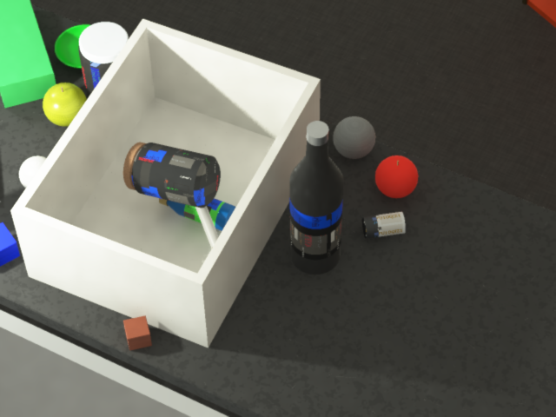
[INFO] distance from the block at [137, 333] to the battery at [383, 225] (m): 0.41
[INFO] the point at [187, 402] to the ball at [354, 137] straight line (m): 0.70
[INFO] the bottle at [316, 206] camera depth (m): 2.08
[INFO] the bottle at [316, 206]–the point at [490, 86] distance (m): 1.24
[INFO] point-to-point distance the point at [194, 326]–the point at [197, 54] (m): 0.44
